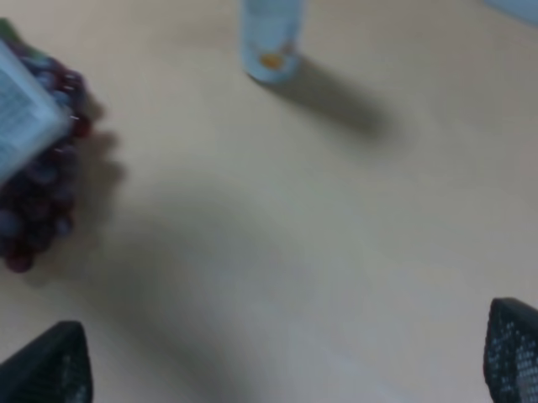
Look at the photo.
Which way should the wrist camera pan, left or right, to push the grapes at (39, 202) out of the image soonest?

right

Suppose the frame gets spun around a half turn. Would the grapes at (39, 202) then be to the right or left of the tube?

right

